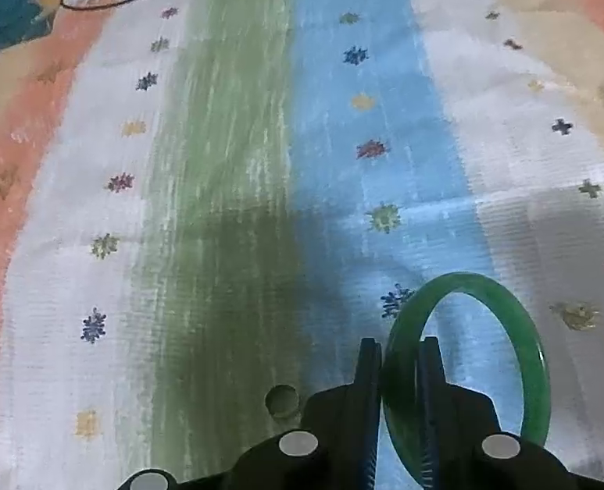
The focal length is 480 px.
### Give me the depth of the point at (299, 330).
26.6 cm.

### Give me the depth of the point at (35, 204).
34.4 cm.

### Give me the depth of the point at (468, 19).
40.5 cm.

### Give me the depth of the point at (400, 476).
21.5 cm.

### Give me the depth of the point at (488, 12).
41.1 cm.

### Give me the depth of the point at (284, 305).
27.6 cm.

